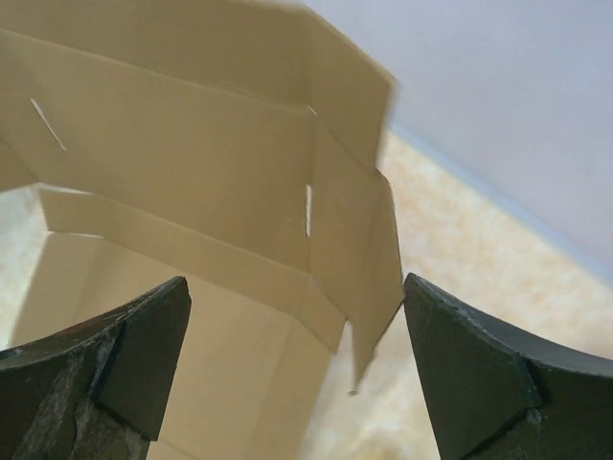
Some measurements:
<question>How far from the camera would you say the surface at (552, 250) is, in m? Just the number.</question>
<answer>0.53</answer>
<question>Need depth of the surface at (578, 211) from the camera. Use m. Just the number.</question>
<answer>0.48</answer>
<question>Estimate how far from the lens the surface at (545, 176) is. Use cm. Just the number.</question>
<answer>48</answer>
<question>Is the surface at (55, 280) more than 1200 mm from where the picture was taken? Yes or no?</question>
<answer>no</answer>
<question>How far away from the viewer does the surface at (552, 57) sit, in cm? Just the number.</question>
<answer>38</answer>
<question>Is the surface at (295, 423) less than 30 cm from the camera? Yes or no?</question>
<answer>no</answer>
